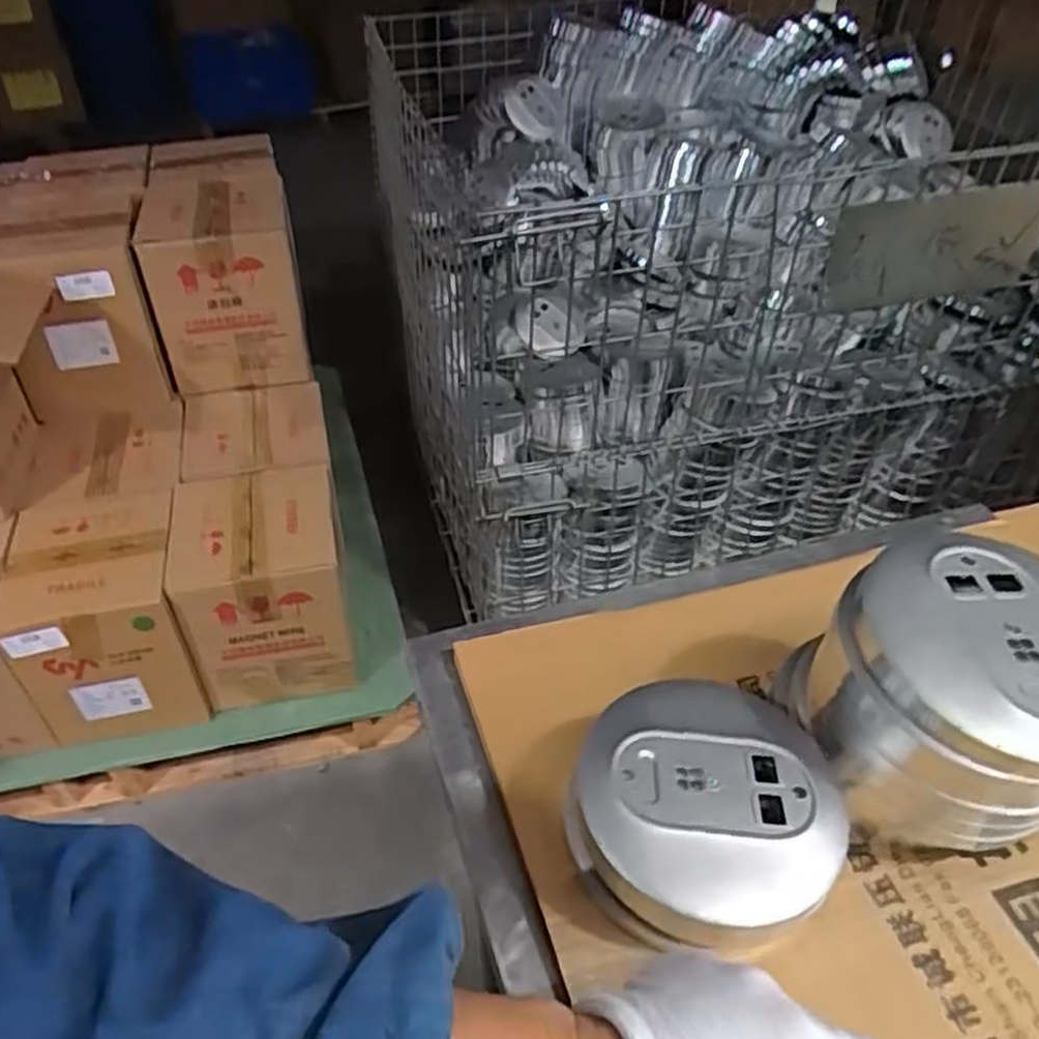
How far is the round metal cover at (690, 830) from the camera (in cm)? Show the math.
Opposite edges: (563, 817), (847, 817)
True size ≈ 15.2 cm
Apparent size = 847 − 563 = 284 px
Focal length ≈ 810 px
Depth = focal length × true size ÷ apparent size = 810 × 15.2 ÷ 284 = 43.4 cm
